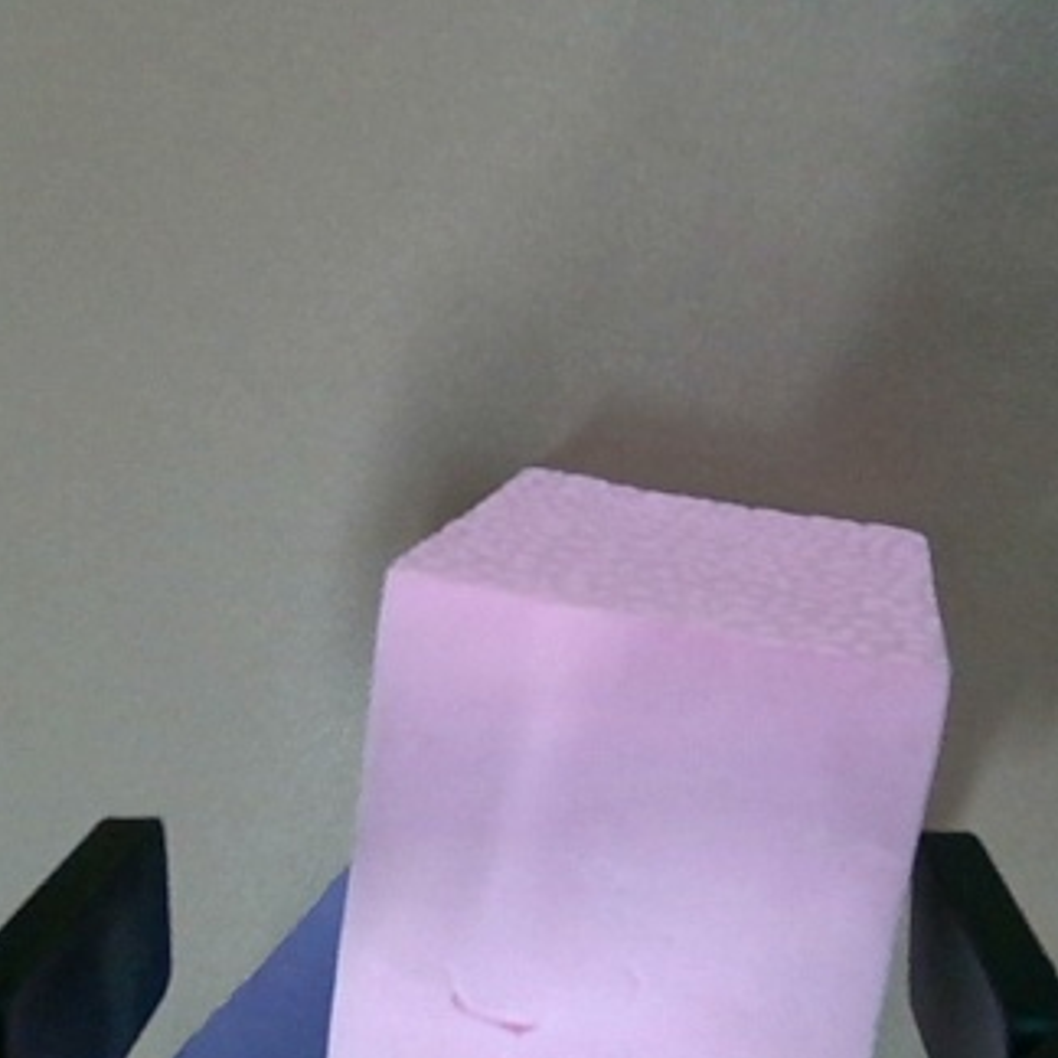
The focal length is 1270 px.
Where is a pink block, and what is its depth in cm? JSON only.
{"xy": [657, 710], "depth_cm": 13.1}
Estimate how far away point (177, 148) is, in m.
0.199
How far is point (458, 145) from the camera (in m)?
0.190
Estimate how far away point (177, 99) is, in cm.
19.8
